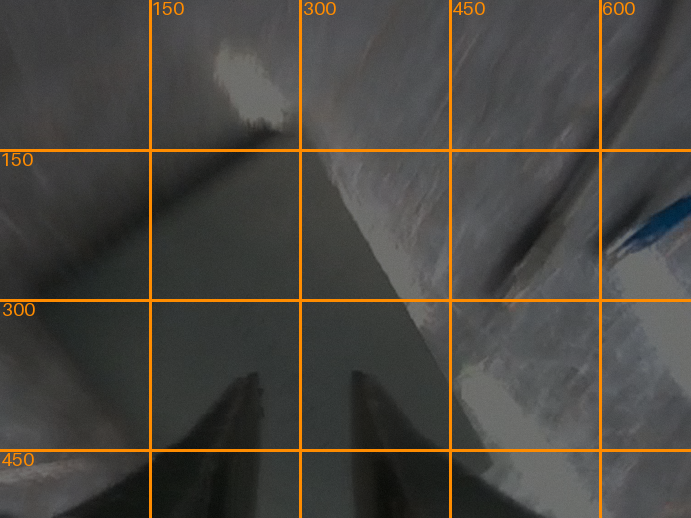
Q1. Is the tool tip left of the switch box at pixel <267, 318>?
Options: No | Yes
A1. No

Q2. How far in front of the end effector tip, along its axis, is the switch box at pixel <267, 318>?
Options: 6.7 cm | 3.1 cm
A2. 6.7 cm

